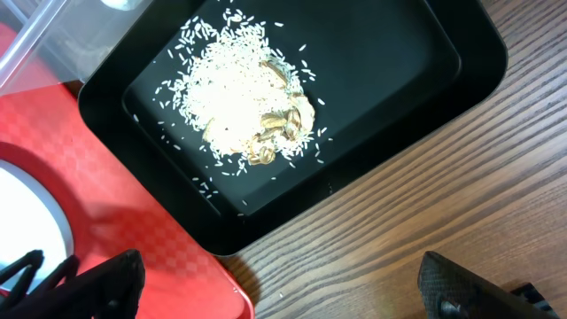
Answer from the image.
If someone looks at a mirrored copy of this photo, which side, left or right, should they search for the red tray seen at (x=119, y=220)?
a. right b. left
a. right
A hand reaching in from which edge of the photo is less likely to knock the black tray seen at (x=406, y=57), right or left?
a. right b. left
b. left
